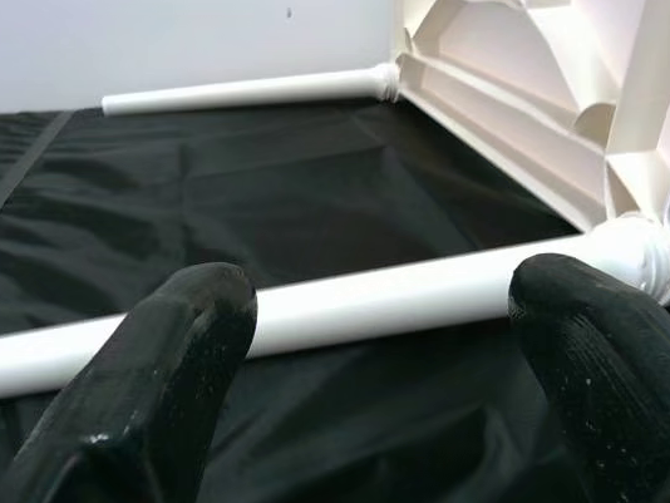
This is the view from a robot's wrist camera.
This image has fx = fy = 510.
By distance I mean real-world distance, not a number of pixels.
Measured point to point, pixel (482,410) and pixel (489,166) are 0.288 metres apart.
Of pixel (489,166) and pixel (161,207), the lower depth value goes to pixel (161,207).
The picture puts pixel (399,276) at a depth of 0.205 metres.
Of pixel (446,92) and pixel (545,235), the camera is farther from pixel (446,92).
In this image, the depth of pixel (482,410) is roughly 0.182 metres.
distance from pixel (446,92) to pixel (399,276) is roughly 0.350 metres
